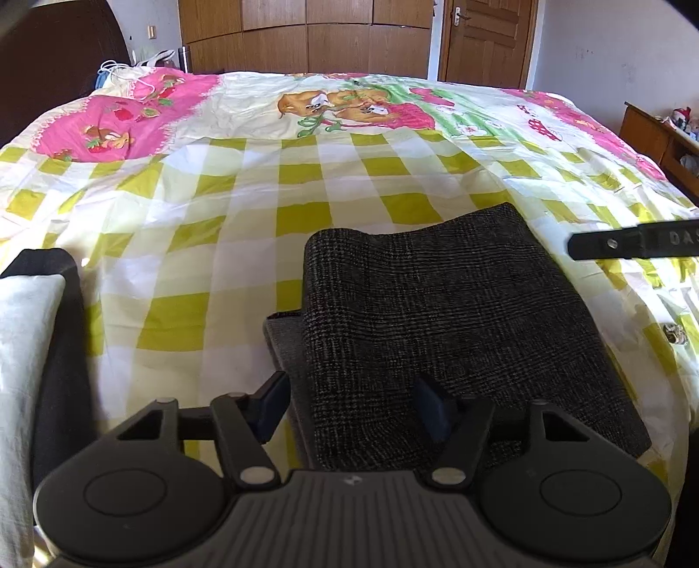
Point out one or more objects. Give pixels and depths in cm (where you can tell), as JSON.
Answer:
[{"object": "bed", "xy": [218, 227], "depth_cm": 30.6}, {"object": "dark plaid pants", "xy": [441, 315], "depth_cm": 19.2}, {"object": "wooden side table", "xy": [655, 135]}]

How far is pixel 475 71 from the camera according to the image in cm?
225.6

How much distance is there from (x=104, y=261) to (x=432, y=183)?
38.5 centimetres

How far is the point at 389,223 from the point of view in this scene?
30.9cm

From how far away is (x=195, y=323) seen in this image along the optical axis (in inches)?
9.10

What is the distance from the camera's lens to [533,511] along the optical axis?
4.4 centimetres

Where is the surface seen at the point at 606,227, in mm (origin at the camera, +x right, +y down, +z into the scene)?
(352, -104, 342)

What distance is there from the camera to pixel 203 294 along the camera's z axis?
0.249m

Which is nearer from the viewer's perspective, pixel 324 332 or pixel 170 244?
pixel 324 332

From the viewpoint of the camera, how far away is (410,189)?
36.1 cm

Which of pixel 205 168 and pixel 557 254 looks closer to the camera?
pixel 557 254

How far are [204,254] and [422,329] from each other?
20.8 centimetres

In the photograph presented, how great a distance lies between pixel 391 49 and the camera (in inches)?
67.40

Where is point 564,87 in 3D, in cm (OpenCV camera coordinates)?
(181.6, -185.2, 188.3)

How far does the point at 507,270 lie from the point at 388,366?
115mm

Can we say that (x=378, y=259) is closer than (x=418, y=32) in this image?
Yes

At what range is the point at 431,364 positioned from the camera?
0.578 ft

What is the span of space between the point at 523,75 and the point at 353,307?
343.7 cm
